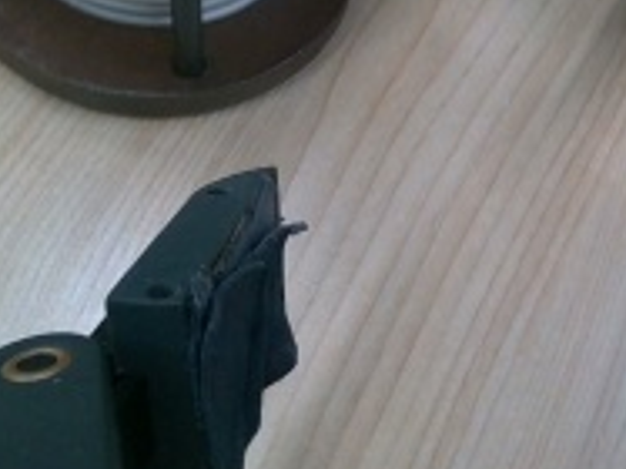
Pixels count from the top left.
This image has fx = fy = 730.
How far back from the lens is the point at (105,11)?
Its depth is about 184 millimeters.
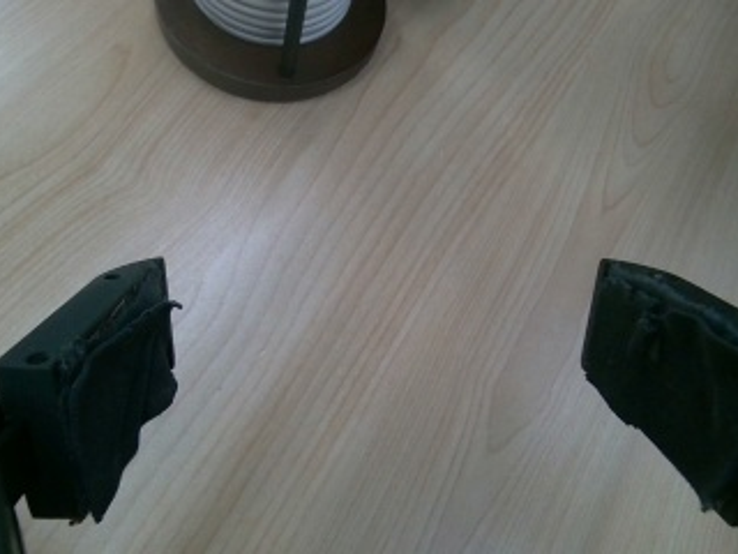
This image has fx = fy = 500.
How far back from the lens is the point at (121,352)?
Its depth is about 73 millimeters.
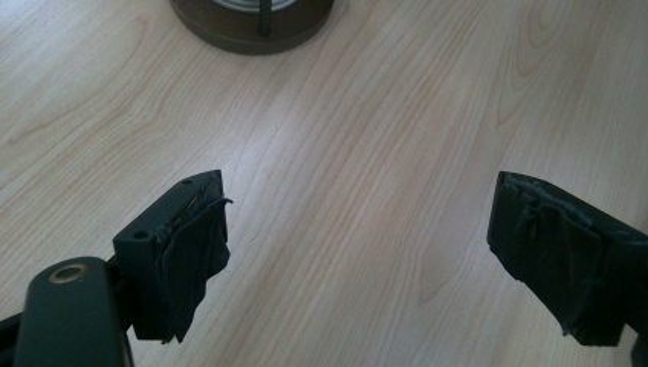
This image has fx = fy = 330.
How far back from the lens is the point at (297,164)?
Its depth is about 188 millimeters.
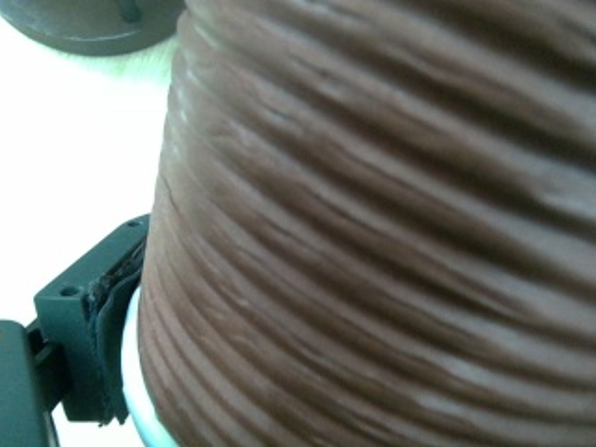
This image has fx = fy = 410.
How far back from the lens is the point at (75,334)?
Its depth is about 67 millimeters.
